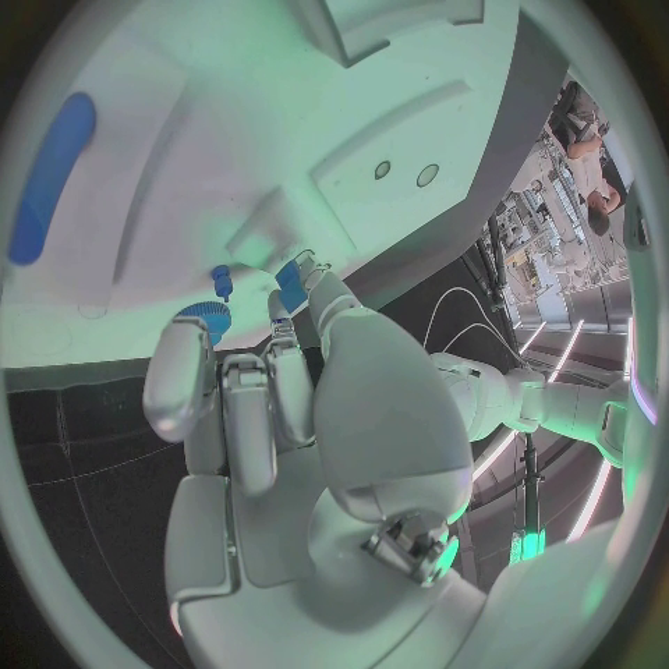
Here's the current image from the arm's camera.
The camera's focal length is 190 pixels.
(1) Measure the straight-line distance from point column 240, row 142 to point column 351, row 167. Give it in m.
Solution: 0.063 metres
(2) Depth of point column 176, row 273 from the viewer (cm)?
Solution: 10.2 centimetres
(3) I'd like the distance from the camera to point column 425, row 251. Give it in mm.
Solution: 319 millimetres
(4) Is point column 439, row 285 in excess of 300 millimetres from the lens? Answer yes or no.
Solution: yes
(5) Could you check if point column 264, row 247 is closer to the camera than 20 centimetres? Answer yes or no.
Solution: yes
